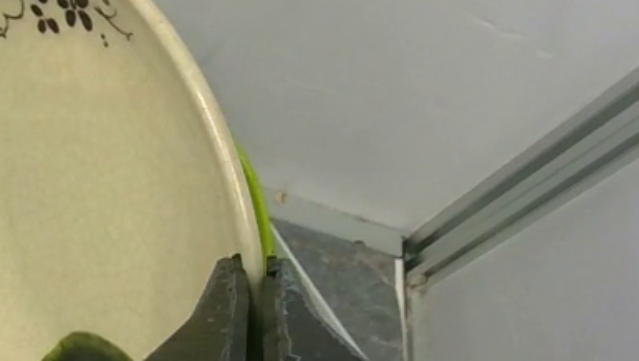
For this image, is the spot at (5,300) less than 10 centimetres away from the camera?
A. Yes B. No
B
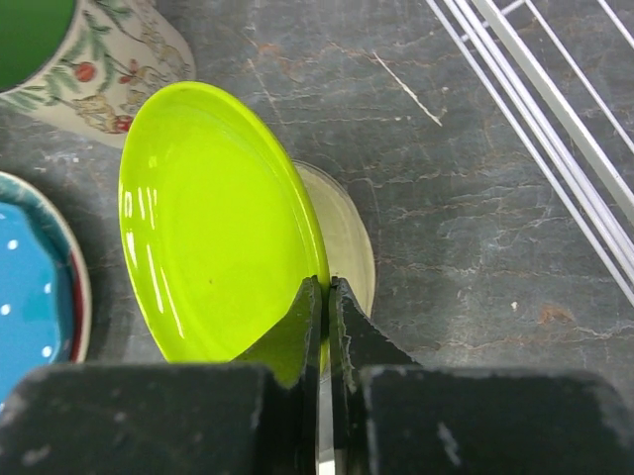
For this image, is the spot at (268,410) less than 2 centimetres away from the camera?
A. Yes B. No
B
